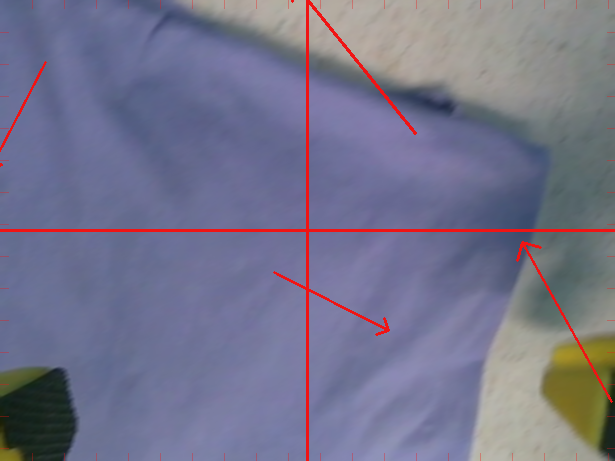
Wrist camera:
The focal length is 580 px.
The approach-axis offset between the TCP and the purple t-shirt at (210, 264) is 15.3 centimeters.
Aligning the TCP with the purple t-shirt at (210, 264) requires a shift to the left.
